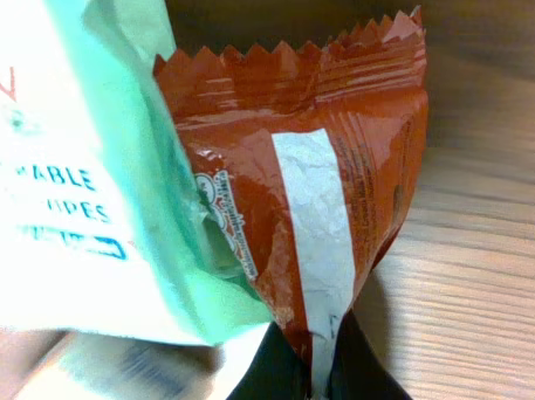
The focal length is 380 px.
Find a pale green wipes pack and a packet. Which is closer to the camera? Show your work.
Pale green wipes pack: pixel (46, 178), depth ≈ 9.6 cm
Packet: pixel (327, 178), depth ≈ 7.3 cm
Depths: 7.3 < 9.6
Closer to the camera: packet
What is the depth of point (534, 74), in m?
0.077
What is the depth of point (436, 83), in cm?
7.9
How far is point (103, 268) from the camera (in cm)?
10.8
